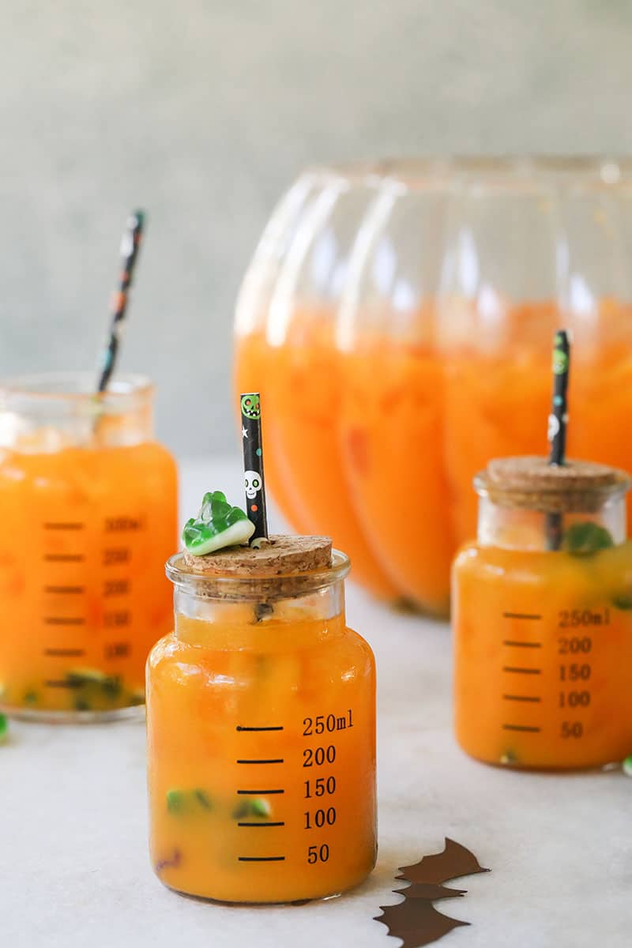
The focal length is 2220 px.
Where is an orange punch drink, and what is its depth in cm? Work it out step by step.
Location: (261, 728)
Edges: (215, 494), (264, 901)
Size in the image = √((264 - 215)² + (901 - 494)²) = 410 px
True size ≈ 13.8 cm
Distance from the camera = focal length · true size / size in the image = 2220 · 13.8 / 410 = 74.7 cm
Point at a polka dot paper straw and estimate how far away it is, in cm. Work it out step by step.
Location: (557, 426)
Edges: (554, 549), (563, 329)
Size in the image = √((563 - 554)² + (549 - 329)²) = 220 px
True size ≈ 8.8 cm
Distance from the camera = focal length · true size / size in the image = 2220 · 8.8 / 220 = 88.8 cm
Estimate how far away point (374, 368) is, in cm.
106.0
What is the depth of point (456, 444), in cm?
105.1
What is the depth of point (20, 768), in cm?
89.2
